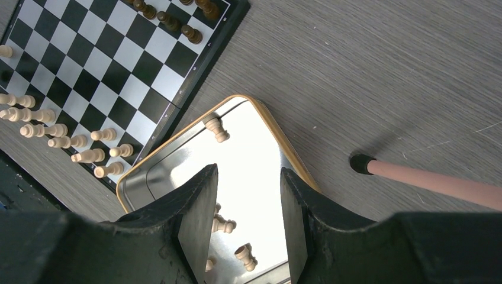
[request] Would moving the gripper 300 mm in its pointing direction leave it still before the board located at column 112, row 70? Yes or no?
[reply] no
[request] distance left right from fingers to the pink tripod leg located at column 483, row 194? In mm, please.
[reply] right 139 mm
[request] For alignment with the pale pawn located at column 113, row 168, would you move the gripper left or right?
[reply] left
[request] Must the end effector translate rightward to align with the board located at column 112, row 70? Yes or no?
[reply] no
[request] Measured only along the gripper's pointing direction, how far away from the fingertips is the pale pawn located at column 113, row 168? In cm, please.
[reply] 9.0 cm
